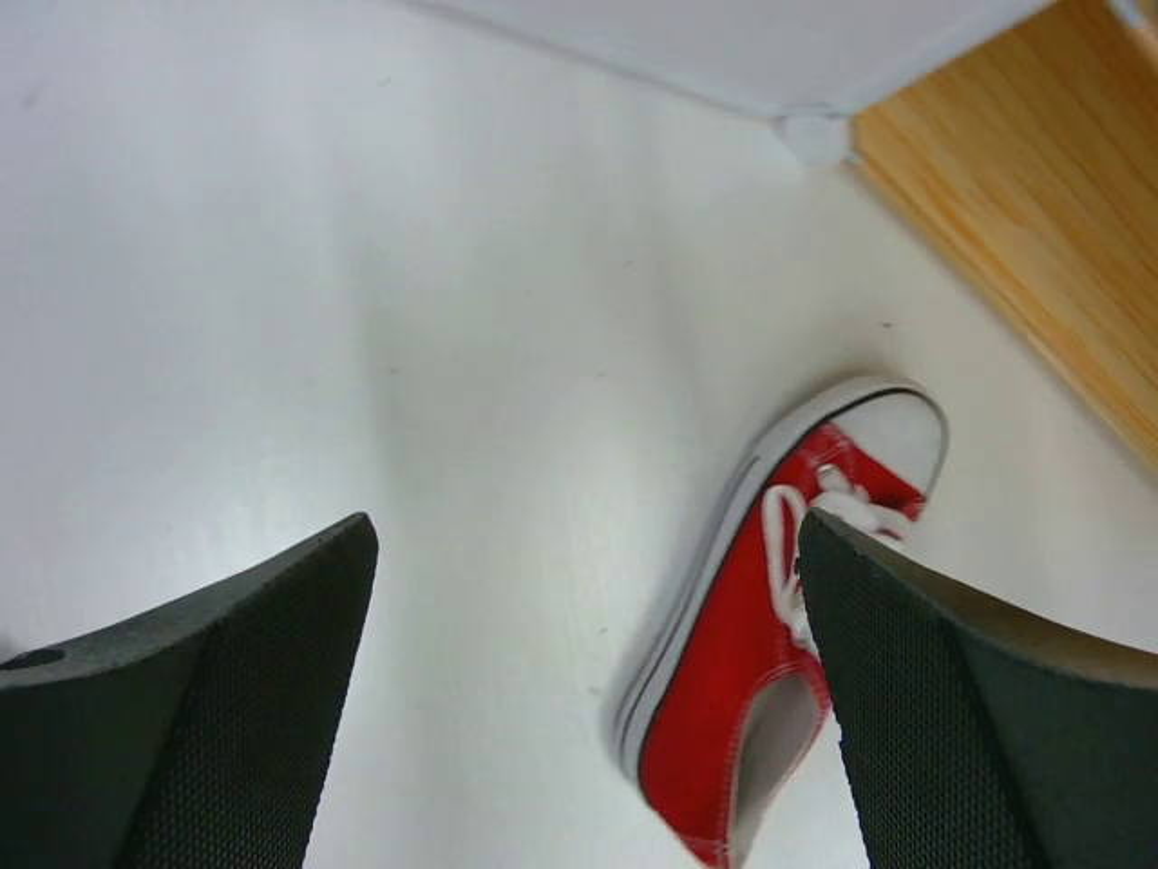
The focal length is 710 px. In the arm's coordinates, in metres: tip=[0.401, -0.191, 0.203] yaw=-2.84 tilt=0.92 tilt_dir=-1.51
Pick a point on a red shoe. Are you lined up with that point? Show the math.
Red shoe: pixel (721, 714)
Going straight down, the gripper lands at: (468, 479)
Gap right in the image ≈ 0.111 m
Gap up in the image ≈ -0.110 m
Image right, in the arm's axes = (cos(yaw), sin(yaw)) = (cos(-2.84), sin(-2.84)) = (-0.955, -0.297)
Image up, in the arm's axes = (-sin(yaw), cos(yaw)) = (0.297, -0.955)
Move = gap right × image right + gap up × image up = 0.111 × (-0.955, -0.297) + (-0.110) × (0.297, -0.955) = (-0.139, 0.072) m
Target = tip + move = (0.401, -0.191) + (-0.139, 0.072) = (0.262, -0.119) m
Length of the move = √((-0.139)² + 0.072²) = 0.157 m
Lined up (within 0.02 m)? 0.157 ≥ 0.02, so no
